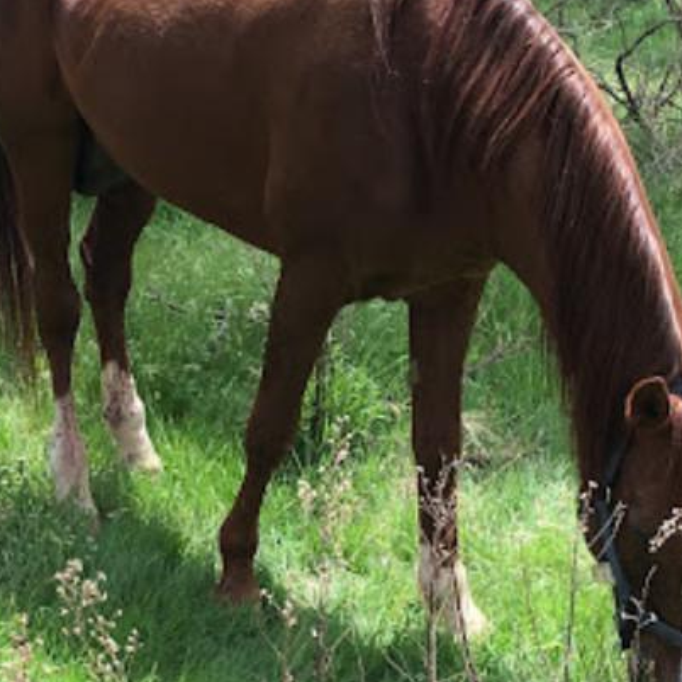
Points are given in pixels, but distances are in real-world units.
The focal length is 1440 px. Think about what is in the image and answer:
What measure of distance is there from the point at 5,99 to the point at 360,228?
1835mm

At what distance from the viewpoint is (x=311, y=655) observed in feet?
12.8

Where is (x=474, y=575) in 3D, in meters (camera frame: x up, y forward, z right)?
(-0.73, 4.50, 0.41)

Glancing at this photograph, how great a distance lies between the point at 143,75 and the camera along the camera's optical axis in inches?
177

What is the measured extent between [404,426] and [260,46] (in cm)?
173

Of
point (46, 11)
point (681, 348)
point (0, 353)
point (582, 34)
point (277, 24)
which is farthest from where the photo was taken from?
point (582, 34)

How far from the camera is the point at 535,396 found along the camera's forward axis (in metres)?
5.74

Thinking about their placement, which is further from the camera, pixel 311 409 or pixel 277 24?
pixel 311 409

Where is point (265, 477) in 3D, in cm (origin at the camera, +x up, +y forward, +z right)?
(-41, 429, -22)

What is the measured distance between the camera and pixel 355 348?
5841mm

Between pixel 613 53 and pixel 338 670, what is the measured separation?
6.64m

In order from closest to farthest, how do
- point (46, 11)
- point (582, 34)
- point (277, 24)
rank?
point (277, 24)
point (46, 11)
point (582, 34)

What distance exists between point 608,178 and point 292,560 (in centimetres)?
168

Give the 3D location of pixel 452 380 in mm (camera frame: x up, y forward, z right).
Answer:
(-120, 4299, 323)

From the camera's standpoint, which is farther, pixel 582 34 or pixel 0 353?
pixel 582 34

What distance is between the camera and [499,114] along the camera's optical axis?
365 centimetres

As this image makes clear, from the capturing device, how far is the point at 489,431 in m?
5.42

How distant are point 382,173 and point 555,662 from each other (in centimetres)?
138

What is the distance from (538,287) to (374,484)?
1.52 metres

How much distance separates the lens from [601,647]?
3.72 metres

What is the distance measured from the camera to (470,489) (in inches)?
198

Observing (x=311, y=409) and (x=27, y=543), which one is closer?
(x=27, y=543)

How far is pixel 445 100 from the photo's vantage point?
149 inches
